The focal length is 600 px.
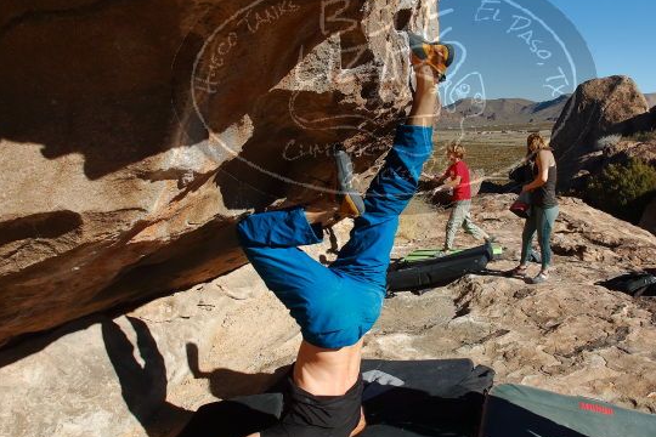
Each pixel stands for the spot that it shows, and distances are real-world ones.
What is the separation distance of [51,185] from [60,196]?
0.05m

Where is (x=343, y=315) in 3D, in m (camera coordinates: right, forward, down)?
(0.07, 2.76, 0.44)

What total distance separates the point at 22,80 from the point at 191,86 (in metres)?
0.59

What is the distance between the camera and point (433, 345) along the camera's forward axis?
15.8ft

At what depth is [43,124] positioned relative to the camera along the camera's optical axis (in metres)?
2.31

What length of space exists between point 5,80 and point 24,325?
1.46m

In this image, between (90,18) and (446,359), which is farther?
(446,359)

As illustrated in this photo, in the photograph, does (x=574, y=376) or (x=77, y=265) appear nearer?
(x=77, y=265)

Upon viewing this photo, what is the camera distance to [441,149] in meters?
8.87

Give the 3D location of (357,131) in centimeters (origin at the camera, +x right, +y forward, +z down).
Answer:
(19, 371, -54)

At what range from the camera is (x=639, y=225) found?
13216mm

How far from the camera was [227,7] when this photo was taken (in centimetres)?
230

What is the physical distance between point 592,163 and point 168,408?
54.7 ft

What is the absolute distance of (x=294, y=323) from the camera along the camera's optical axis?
202 inches

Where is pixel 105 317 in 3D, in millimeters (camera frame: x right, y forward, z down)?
(-1376, 3877, 616)

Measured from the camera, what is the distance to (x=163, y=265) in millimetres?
4047

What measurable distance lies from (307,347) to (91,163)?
127 cm

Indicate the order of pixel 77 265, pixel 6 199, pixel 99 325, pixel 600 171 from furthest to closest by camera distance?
pixel 600 171
pixel 99 325
pixel 77 265
pixel 6 199

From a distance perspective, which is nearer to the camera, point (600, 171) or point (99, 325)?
point (99, 325)

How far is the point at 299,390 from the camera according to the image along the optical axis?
9.44 feet

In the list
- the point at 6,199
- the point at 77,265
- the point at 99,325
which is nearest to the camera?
the point at 6,199

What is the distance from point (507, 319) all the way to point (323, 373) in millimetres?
2814

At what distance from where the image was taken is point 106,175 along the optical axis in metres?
2.49
